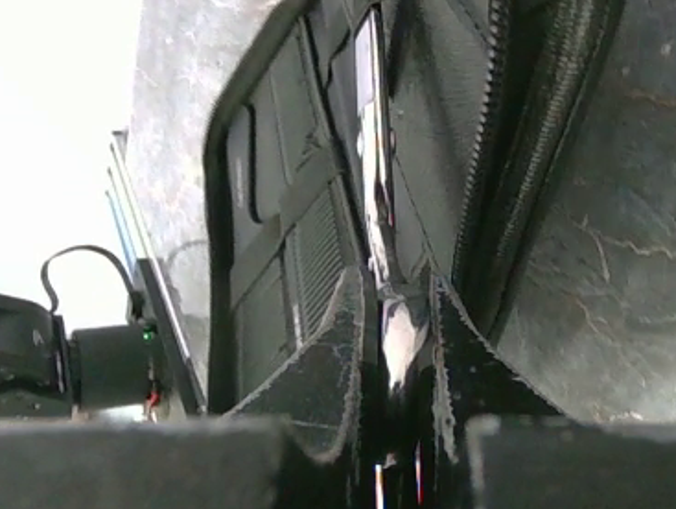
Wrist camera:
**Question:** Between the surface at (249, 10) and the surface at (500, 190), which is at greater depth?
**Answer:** the surface at (249, 10)

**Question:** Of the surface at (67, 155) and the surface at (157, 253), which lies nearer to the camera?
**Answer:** the surface at (157, 253)

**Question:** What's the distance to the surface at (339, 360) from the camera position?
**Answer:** around 9.9 cm

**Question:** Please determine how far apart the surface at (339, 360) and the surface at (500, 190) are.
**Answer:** around 7.5 cm

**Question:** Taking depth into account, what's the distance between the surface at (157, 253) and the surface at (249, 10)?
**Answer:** around 28.3 cm

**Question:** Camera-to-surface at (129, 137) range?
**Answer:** around 72.6 cm

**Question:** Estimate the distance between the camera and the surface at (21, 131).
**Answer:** around 77.7 cm

